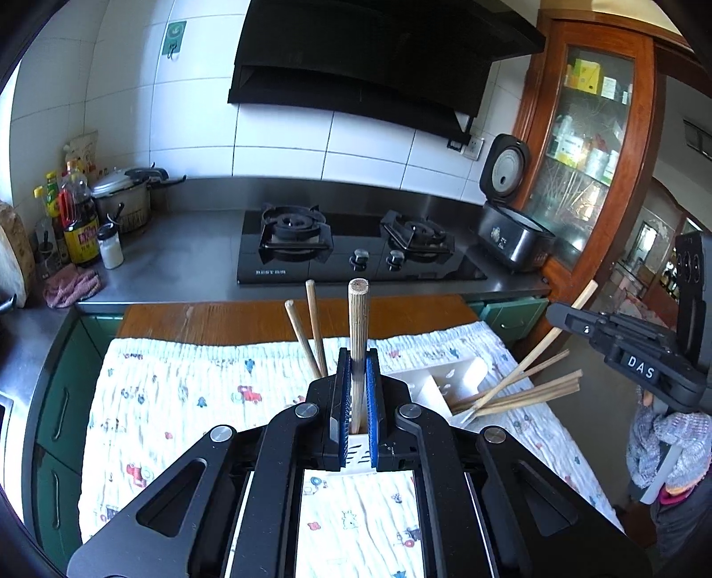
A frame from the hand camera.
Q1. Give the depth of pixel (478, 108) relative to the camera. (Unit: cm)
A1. 84.3

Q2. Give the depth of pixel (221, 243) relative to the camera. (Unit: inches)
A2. 27.2

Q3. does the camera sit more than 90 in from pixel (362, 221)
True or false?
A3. False

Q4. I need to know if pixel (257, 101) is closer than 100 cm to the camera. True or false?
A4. True

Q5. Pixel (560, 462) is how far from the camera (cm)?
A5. 30.6

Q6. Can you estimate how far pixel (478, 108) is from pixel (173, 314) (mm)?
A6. 1194

